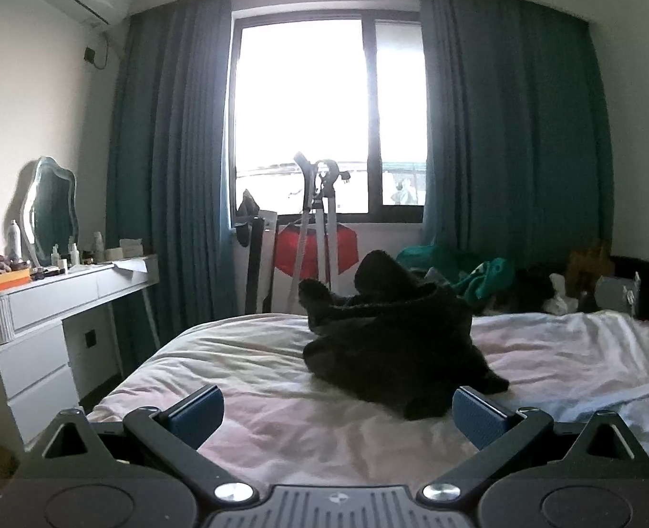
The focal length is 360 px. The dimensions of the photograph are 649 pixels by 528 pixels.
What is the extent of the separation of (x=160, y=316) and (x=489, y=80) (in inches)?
96.57

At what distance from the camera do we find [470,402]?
0.113m

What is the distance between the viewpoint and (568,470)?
0.166 ft

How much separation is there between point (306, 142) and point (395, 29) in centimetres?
103.2

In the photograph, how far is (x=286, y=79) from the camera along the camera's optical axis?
2126mm

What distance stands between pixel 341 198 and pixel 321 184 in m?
0.825

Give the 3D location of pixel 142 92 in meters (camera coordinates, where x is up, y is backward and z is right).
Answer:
(1.202, -1.997, -1.242)

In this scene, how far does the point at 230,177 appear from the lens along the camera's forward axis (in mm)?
2119

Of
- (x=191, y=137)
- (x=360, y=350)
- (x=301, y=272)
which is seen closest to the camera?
(x=360, y=350)

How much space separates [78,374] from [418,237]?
2.106 m

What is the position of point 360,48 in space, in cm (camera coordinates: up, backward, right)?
(144.8, -205.4, 22.0)

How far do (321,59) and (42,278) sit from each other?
2031 millimetres

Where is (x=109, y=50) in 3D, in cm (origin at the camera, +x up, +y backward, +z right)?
(152.2, -178.9, -147.9)

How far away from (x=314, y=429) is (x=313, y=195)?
113.5 cm

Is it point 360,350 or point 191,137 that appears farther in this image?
point 191,137

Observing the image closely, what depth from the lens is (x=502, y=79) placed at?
68.62 inches

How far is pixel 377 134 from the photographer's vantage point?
2.098m

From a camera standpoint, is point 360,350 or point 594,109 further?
point 594,109

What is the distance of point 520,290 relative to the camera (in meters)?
1.432

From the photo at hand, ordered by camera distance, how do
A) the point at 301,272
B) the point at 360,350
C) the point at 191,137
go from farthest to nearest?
the point at 191,137, the point at 301,272, the point at 360,350

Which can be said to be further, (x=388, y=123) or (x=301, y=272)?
(x=388, y=123)

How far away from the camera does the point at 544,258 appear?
1823 millimetres

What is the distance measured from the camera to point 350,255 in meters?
1.632
